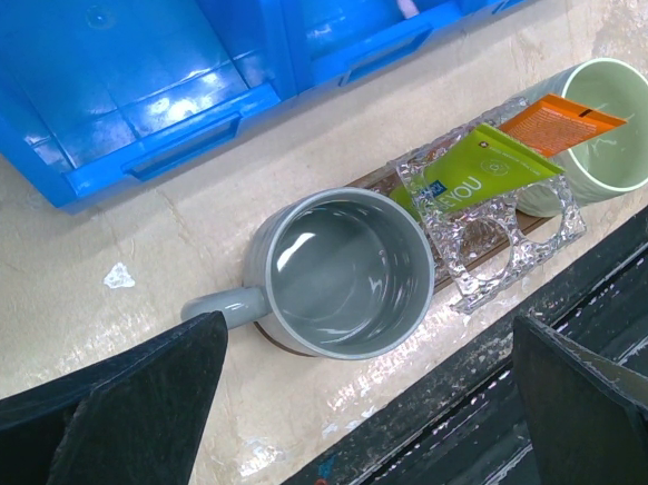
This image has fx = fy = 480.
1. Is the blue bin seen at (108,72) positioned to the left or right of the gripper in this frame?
Left.
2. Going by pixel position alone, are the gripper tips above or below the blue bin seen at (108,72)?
Below.
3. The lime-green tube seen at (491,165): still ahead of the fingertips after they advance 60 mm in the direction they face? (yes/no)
Yes.
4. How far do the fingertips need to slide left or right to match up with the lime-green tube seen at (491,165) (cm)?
5.5 cm right.
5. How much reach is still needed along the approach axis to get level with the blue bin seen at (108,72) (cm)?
Approximately 21.6 cm.
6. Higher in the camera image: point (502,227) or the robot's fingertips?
Point (502,227).
